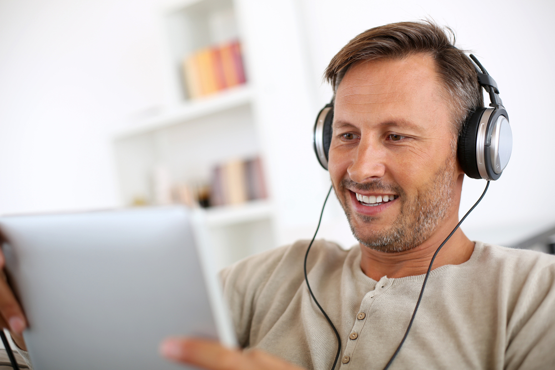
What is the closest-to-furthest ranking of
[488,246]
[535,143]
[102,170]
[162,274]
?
[162,274] < [488,246] < [535,143] < [102,170]

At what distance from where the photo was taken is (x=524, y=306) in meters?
0.71

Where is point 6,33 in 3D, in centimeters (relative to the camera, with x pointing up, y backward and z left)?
(112, -312, 200)

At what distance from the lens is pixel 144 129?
2.44 m

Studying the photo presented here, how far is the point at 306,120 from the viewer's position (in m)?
2.01

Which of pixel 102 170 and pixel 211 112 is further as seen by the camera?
pixel 102 170

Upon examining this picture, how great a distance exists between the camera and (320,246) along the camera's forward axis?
110cm

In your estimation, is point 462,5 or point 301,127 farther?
point 301,127

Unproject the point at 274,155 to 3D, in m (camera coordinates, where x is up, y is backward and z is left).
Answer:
(0.14, -2.04, 0.01)

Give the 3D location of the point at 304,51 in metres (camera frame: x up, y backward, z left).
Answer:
(0.64, -2.02, -0.13)

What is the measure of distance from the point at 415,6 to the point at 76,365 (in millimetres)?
1215

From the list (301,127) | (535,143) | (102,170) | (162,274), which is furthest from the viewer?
(102,170)

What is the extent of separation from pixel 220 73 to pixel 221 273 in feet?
4.53

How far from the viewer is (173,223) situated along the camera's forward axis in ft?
1.55

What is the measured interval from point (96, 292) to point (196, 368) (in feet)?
0.62

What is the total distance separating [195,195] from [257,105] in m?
0.70

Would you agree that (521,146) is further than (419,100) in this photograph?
Yes

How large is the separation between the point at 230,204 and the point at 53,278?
1709 mm

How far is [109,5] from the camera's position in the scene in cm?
293

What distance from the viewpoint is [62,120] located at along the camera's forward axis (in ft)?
10.2

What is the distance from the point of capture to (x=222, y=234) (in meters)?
2.40

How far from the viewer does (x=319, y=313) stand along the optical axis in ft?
2.99

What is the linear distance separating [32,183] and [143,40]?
1.39 metres
